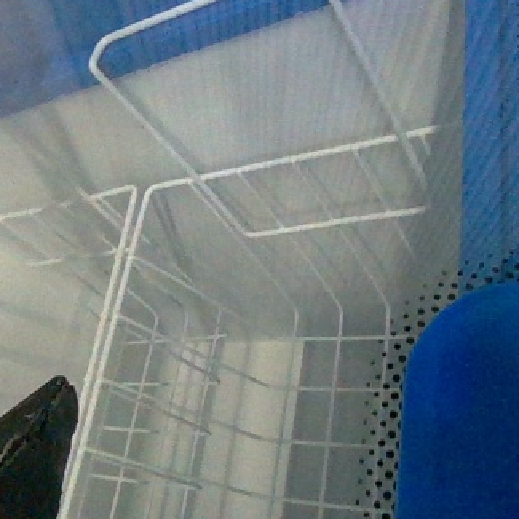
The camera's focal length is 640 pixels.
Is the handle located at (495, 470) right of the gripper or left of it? right
